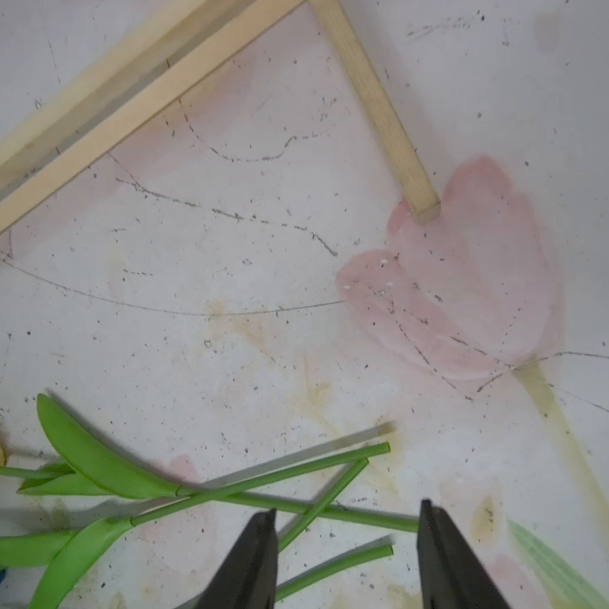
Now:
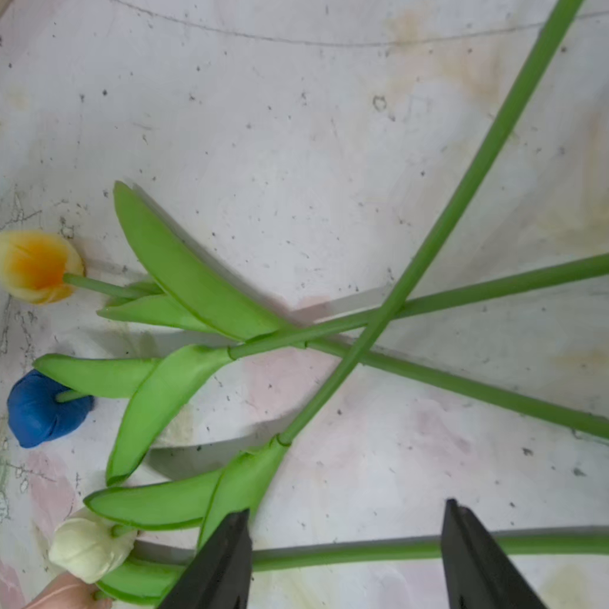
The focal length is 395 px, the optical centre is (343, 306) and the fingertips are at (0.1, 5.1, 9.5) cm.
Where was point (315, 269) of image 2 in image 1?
[179, 438]
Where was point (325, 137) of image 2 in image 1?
[180, 361]
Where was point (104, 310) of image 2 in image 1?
[22, 489]
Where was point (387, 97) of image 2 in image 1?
[211, 341]
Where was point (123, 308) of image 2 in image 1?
[39, 488]
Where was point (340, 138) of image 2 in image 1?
[188, 361]
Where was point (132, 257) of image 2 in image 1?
[47, 444]
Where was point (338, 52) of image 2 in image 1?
[183, 317]
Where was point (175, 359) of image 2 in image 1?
[90, 530]
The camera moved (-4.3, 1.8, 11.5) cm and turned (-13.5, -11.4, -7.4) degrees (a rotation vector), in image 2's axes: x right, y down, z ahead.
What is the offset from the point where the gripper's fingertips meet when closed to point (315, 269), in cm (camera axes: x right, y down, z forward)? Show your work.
Match in image 1: (179, 438)
Lens distortion: small
Corrected for the turn = (179, 438) rotated by (13.5, 11.4, 7.4) degrees = (262, 321)
Parallax in x = 262 - 315 = -53 px
Pixels from centre = 262 - 343 = -81 px
Depth = (focal length * move right - pixels from centre * move ahead) / parallax = (395 * (-4.3) - (-81) * 11.5) / (-53) = (-1698.5 - (-931.5)) / (-53) = -767 / (-53) = 14.5 cm
Right of the camera = (x - centre x) * depth / focal length = (315 - 343) * 14.5 / 395 = -1.0 cm
Down from the camera = (y - centre y) * depth / focal length = (269 - 306) * 14.5 / 395 = -1.4 cm
From the fingertips = (right, down, depth) - fingertips = (-1.0, -1.4, 14.5) - (0.1, 5.1, 9.5) = (-1.1, -6.5, 5.0) cm
Would the fingertips close on that exact spot? no
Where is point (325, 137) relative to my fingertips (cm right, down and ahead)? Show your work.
Match in image 1: (180, 361)
Lens distortion: small, but non-square pixels can throw off triangulation
Depth ≈ 13.7 cm
Right of the camera ≈ -0.6 cm
Down from the camera ≈ -5.5 cm
From the fingertips = (right, down, depth) - fingertips = (-0.6, -5.5, 13.7) - (0.1, 5.1, 9.5) = (-0.7, -10.6, 4.2) cm
Would the fingertips close on that exact spot? no
